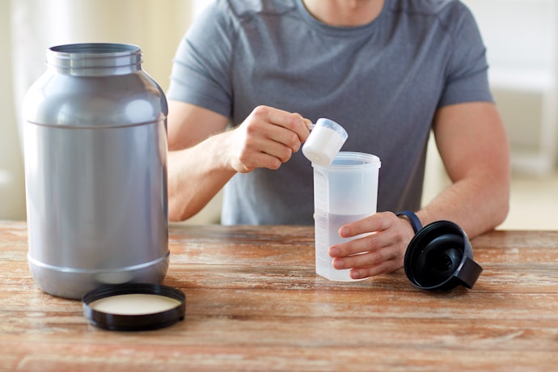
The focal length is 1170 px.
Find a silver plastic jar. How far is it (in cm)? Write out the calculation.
Location: (96, 170)
Opposite edges: (94, 44), (96, 286)
Size in the image = sqrt((96 - 94)**2 + (286 - 44)**2) = 242 px
True size ~ 27.2 cm
Distance = focal length * true size / size in the image = 1170 * 27.2 / 242 = 131.5 cm
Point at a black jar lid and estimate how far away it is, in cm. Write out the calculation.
Location: (133, 306)
Opposite edges: (83, 307), (185, 306)
Size in the image = sqrt((185 - 83)**2 + (307 - 306)**2) = 102 px
True size ~ 11.3 cm
Distance = focal length * true size / size in the image = 1170 * 11.3 / 102 = 129.6 cm
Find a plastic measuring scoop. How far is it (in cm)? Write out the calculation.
Location: (324, 141)
Opposite edges: (313, 162), (335, 122)
Size in the image = sqrt((335 - 313)**2 + (162 - 122)**2) = 46 px
True size ~ 5.3 cm
Distance = focal length * true size / size in the image = 1170 * 5.3 / 46 = 134.8 cm
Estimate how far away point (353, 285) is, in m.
1.418
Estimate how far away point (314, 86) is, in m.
1.918
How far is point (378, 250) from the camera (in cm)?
144.6
